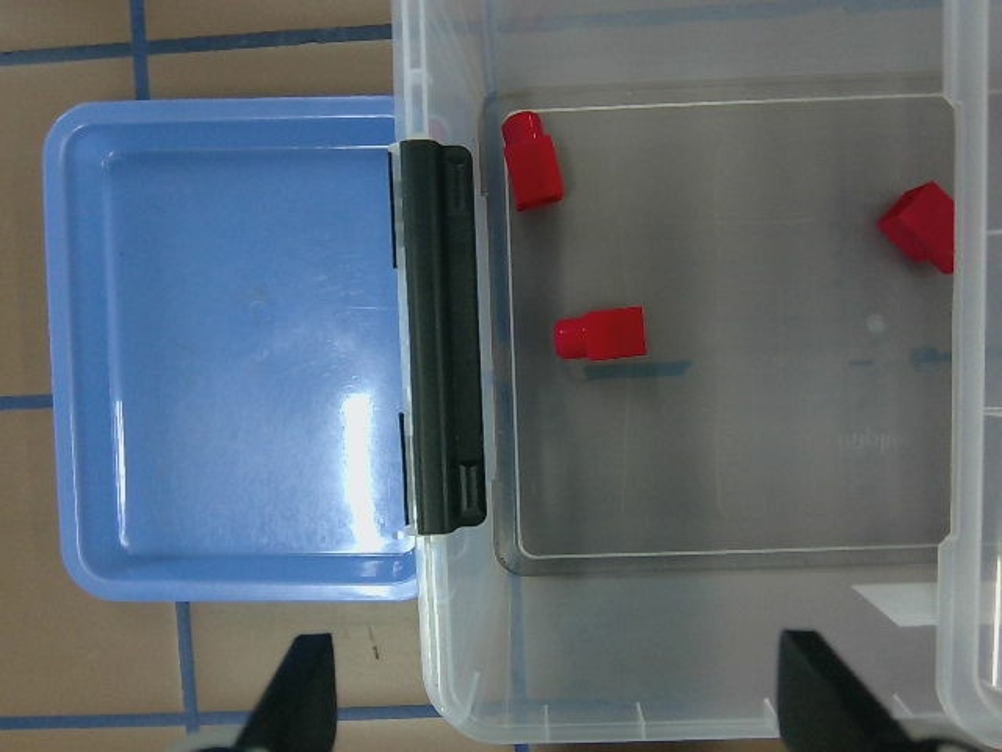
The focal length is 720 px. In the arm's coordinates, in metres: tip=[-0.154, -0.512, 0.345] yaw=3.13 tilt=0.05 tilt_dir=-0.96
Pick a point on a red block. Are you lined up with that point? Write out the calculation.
Red block: pixel (600, 336)
Where the gripper would land: (538, 430)
Offset right in the image ≈ 0.039 m
Offset up in the image ≈ 0.066 m
Image right, in the arm's axes = (cos(yaw), sin(yaw)) = (cos(3.13), sin(3.13)) = (-1.000, 0.012)
Image up, in the arm's axes = (-sin(yaw), cos(yaw)) = (-0.012, -1.000)
Move = offset right · image right + offset up · image up = 0.039 · (-1.000, 0.012) + 0.066 · (-0.012, -1.000) = (-0.040, -0.066) m
New position = tip + move = (-0.154, -0.512) + (-0.040, -0.066) = (-0.194, -0.578) m
Length of the move = √((-0.040)² + (-0.066)²) = 0.077 m
Lined up (within 0.02 m)? 0.077 ≥ 0.02, so no
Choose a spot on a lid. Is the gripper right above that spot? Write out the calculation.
Lid: pixel (224, 274)
Where the gripper would land: (538, 430)
Offset right in the image ≈ -0.218 m
Offset up in the image ≈ 0.110 m
Image right, in the arm's axes = (cos(yaw), sin(yaw)) = (cos(3.13), sin(3.13)) = (-1.000, 0.012)
Image up, in the arm's axes = (-sin(yaw), cos(yaw)) = (-0.012, -1.000)
Move = offset right · image right + offset up · image up = -0.218 · (-1.000, 0.012) + 0.110 · (-0.012, -1.000) = (0.217, -0.113) m
New position = tip + move = (-0.154, -0.512) + (0.217, -0.113) = (0.063, -0.625) m
Length of the move = √(0.217² + (-0.113)²) = 0.245 m
Lined up (within 0.02 m)? 0.245 ≥ 0.02, so no
